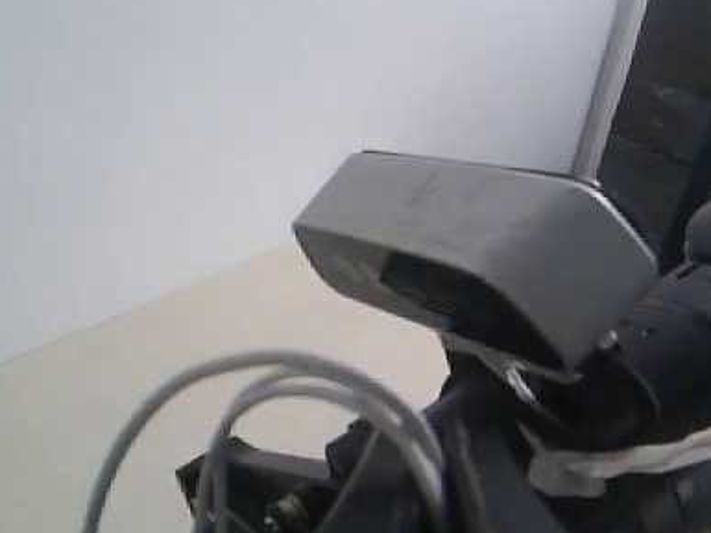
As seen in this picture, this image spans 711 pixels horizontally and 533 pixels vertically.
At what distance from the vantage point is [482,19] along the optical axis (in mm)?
1108

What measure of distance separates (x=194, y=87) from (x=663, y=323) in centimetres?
61.5

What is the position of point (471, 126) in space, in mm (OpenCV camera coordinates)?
(155, -188, 1201)

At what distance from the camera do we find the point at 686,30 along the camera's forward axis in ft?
9.868

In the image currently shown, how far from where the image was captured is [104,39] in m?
0.692

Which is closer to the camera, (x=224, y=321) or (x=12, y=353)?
(x=12, y=353)

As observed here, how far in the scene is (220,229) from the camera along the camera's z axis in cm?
88.9

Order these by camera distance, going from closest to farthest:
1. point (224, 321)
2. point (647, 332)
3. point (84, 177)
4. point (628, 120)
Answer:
point (647, 332)
point (84, 177)
point (224, 321)
point (628, 120)

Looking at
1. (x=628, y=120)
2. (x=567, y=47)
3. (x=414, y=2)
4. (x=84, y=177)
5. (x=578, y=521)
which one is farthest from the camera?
(x=628, y=120)

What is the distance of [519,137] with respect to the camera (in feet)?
4.355

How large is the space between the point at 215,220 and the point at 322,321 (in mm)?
141

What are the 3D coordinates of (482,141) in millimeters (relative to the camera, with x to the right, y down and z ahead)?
(176, -174, 1242)

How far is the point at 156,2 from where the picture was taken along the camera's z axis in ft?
2.343

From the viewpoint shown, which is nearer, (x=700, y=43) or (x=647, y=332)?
(x=647, y=332)

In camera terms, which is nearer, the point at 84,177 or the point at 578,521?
the point at 578,521

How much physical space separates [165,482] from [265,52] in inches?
15.42

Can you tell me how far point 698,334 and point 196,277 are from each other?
70.1 centimetres

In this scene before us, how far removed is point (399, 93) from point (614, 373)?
0.851m

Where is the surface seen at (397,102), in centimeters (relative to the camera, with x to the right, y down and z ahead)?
(4.9, -18.8, 103.5)

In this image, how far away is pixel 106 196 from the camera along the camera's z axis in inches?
29.88

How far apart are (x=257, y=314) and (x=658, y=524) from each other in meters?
0.672

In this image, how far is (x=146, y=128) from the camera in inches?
29.97

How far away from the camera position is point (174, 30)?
0.740 metres
